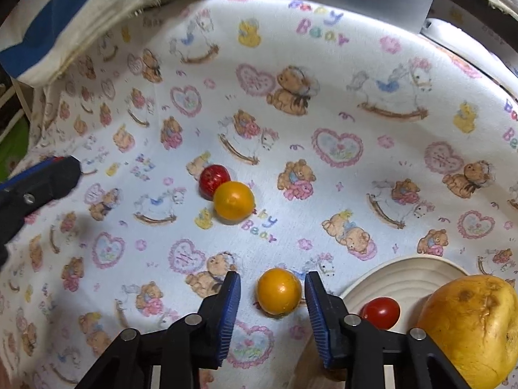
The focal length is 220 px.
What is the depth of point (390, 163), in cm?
13.3
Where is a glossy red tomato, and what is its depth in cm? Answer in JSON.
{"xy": [382, 312], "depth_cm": 11.8}
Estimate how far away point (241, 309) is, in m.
0.137
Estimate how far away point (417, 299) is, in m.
0.137
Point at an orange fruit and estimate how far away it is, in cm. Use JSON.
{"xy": [279, 292], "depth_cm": 12.3}
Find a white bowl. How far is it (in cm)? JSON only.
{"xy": [400, 273], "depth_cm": 13.5}
